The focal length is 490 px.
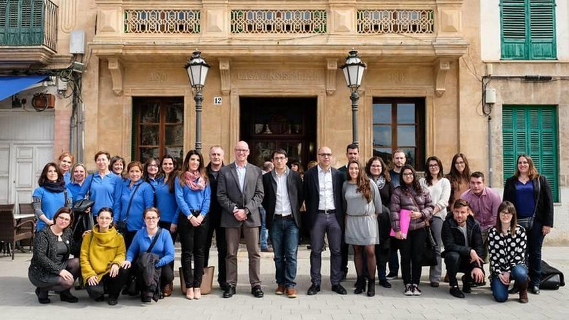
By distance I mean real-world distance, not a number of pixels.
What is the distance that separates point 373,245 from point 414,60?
6497mm

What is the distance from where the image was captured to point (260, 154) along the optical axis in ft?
43.9

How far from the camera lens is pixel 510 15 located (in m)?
12.4

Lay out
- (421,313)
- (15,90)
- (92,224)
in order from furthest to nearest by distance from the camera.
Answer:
(15,90) → (92,224) → (421,313)

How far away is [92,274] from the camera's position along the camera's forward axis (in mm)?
6246

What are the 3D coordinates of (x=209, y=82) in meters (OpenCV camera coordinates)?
(-1.87, -1.94, 12.22)

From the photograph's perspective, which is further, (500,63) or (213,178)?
(500,63)

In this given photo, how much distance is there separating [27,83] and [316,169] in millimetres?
8280

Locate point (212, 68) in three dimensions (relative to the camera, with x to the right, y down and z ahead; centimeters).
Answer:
(-179, -228, 1212)

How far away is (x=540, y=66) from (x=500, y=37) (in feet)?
3.95

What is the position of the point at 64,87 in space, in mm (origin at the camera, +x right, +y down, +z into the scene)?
(-5436, -1788, 12055)

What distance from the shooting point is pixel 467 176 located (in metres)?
7.85

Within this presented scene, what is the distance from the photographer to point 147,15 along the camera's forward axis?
39.1 ft

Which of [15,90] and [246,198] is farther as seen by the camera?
[15,90]

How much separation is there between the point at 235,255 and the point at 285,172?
136 centimetres

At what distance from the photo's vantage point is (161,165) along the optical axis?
7023 mm

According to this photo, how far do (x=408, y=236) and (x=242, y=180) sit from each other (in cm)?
250

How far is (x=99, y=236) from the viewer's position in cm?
634

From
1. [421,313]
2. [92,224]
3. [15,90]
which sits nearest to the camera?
[421,313]

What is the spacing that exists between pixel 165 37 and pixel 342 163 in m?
5.29

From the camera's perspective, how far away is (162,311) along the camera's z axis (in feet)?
19.5

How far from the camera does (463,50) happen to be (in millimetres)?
11500

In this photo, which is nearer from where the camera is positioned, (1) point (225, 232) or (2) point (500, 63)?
(1) point (225, 232)
